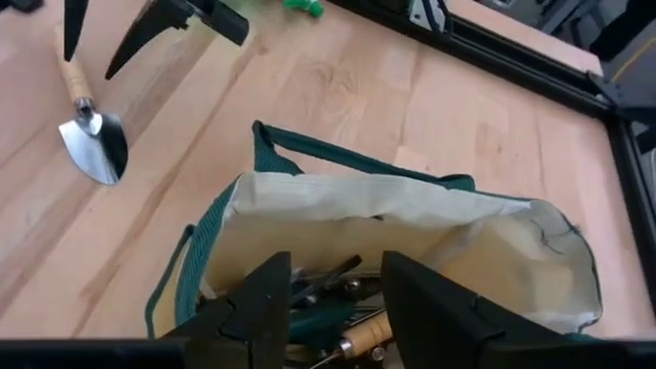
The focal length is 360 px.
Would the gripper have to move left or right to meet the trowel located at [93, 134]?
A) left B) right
A)

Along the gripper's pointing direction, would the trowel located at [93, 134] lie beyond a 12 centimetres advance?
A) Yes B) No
A)

